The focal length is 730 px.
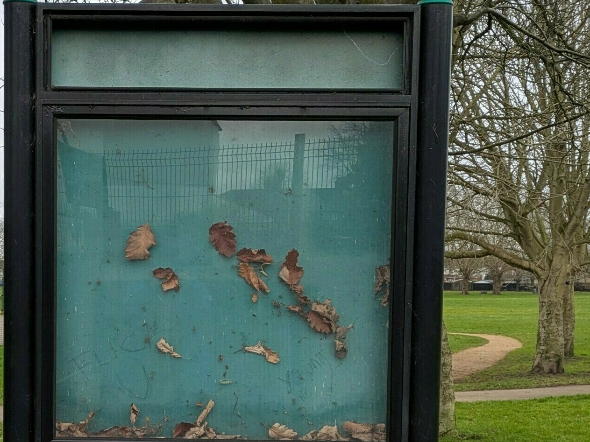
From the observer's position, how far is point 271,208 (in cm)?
225

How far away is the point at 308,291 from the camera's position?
2.25m

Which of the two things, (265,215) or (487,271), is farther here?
(487,271)

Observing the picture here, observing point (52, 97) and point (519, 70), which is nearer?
point (52, 97)

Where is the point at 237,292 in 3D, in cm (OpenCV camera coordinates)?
(-18, 22, 224)

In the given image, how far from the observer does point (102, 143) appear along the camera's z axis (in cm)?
221

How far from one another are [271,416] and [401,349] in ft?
1.45

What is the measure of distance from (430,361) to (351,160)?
0.64 metres

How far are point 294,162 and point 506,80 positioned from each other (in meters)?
12.3

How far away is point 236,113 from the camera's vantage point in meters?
2.17

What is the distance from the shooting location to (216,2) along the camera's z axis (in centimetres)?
589

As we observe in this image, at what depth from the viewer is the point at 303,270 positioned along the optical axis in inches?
88.5

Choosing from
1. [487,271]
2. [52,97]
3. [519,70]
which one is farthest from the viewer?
[487,271]

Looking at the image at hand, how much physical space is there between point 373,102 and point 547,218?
699 inches

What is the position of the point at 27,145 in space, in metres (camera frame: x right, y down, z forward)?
(-0.80, -0.22, 2.14)

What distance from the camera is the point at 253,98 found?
7.12ft

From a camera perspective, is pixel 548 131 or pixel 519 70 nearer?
pixel 519 70

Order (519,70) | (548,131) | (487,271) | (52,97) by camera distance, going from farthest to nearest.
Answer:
(487,271) → (548,131) → (519,70) → (52,97)

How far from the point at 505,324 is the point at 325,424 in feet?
116

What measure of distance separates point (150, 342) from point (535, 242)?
1697 cm

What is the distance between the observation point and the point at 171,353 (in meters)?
2.22

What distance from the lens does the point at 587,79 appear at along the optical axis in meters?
8.70

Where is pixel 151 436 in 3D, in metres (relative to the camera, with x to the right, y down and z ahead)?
(-0.44, 0.65, 2.19)
